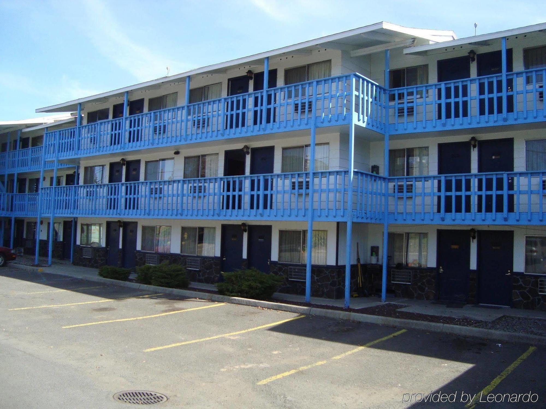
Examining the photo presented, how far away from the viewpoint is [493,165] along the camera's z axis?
14.0m

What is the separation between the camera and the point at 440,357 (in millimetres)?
8594

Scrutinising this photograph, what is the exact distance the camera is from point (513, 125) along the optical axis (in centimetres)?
1292

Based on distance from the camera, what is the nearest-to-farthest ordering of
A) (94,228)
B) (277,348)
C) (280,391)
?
(280,391), (277,348), (94,228)

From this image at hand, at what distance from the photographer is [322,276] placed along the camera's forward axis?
15.1 m

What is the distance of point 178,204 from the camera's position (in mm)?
17891

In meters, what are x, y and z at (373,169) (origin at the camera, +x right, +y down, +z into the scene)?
(3.24, -1.13, 15.70)

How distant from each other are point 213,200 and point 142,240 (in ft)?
19.6

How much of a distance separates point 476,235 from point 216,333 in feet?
27.3

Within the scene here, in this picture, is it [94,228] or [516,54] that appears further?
[94,228]

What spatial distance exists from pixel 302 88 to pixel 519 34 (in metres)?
6.26

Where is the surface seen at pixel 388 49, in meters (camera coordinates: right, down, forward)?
(3.48, -4.66, 14.66)

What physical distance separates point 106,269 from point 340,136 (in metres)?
9.99

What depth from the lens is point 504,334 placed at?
32.2 feet

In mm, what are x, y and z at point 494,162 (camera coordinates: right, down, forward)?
(6372, -1213, 14016)

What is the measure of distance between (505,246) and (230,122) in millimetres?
9512

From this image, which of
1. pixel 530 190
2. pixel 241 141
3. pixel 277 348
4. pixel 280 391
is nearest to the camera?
pixel 280 391

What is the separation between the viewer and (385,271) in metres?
14.4

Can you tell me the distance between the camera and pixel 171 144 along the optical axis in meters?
18.4

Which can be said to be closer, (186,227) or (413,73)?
(413,73)

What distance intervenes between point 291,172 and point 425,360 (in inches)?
343

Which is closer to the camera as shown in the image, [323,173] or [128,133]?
[323,173]

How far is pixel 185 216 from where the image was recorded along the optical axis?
1747 centimetres
